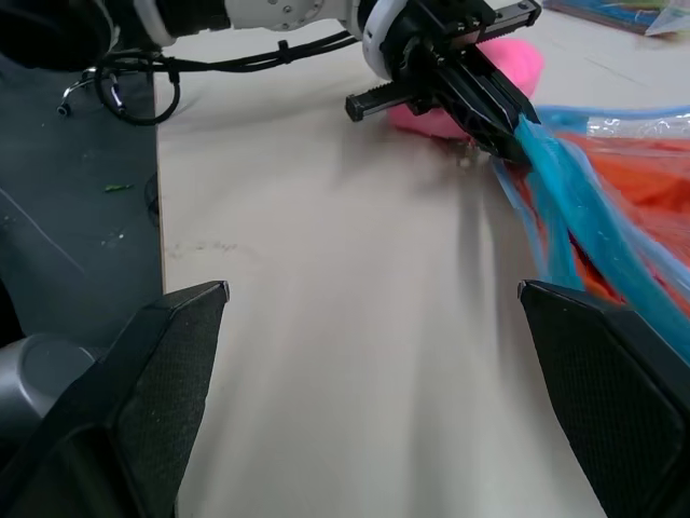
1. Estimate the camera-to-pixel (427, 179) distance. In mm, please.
approx. 269 mm
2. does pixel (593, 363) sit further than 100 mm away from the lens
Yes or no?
no
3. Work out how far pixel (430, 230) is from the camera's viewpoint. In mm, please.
approx. 240 mm
